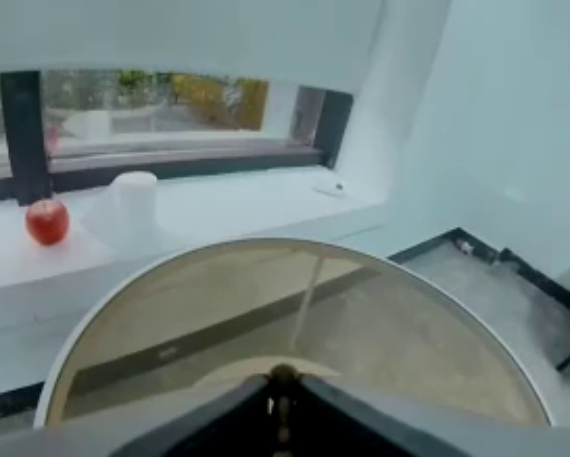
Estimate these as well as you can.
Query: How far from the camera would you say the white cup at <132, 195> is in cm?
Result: 54.9 centimetres
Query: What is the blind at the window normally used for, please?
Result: Blocking light and giving privacy.
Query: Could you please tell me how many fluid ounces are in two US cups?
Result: There are 16 US fluid ounces in two US cups.
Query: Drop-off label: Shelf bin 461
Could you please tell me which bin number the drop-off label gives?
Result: The label gives bin number 461.
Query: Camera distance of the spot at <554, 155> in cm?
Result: 131.3 centimetres
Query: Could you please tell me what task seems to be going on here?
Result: A gripper seems to be positioned over a round, see-through table near a windowsill, perhaps getting ready to pick something up.
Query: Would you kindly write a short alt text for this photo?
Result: A wrist camera view of a round, see-through tabletop beside a white windowsill with a piece of red fruit on it.
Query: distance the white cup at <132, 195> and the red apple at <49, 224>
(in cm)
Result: 16.0 centimetres
